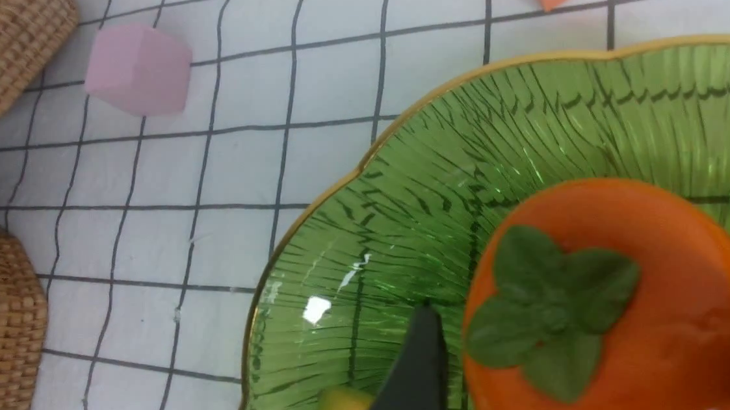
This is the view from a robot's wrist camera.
Between the spot at pixel column 580, row 184 and the spot at pixel column 221, row 248, the one lying at greater depth is the spot at pixel column 221, row 248.
The depth of the spot at pixel column 80, row 8 is 16.3 in.
Between the spot at pixel column 632, row 27 and the spot at pixel column 183, row 290, the one closer to the camera is the spot at pixel column 632, row 27.
